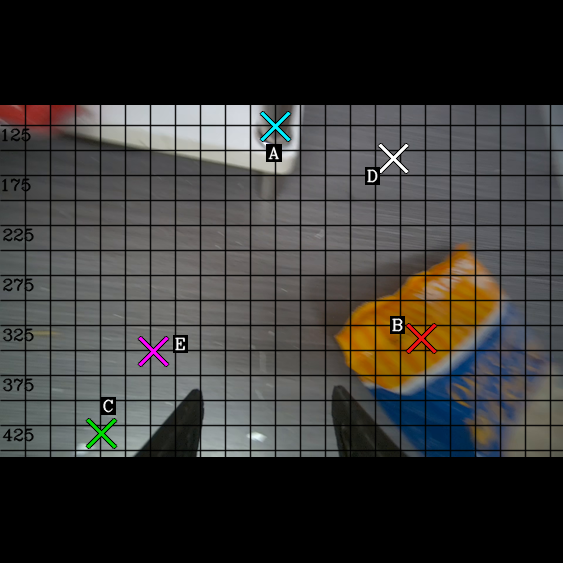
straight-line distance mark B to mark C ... 25.3 centimeters
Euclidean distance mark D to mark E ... 32.4 centimeters
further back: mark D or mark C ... mark D
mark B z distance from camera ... 13.9 centimeters
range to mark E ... 17.1 centimeters
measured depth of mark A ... 13.8 centimeters
